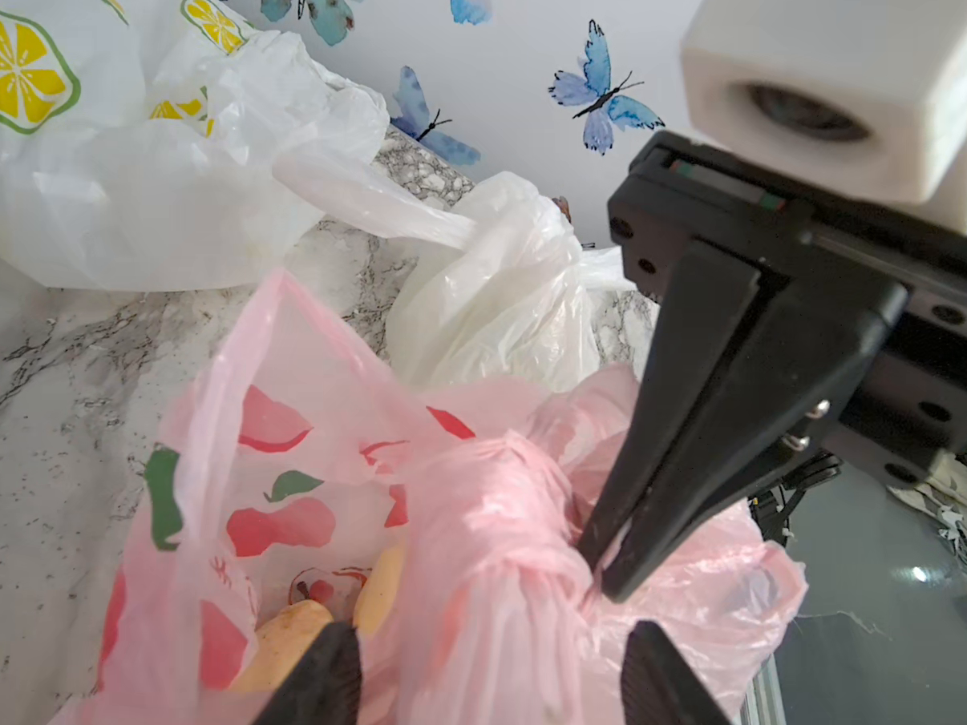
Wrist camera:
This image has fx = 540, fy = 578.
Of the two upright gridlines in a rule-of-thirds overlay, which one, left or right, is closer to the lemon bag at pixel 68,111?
Left.
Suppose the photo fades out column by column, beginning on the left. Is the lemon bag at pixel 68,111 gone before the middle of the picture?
Yes.
